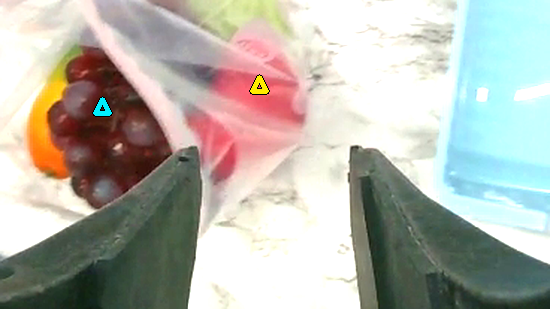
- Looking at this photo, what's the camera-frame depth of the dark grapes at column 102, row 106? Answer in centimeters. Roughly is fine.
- About 29 centimetres
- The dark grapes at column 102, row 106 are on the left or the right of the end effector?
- Left
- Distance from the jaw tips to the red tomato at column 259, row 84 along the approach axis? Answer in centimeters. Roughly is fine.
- About 12 centimetres
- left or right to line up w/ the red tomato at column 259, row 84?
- Left
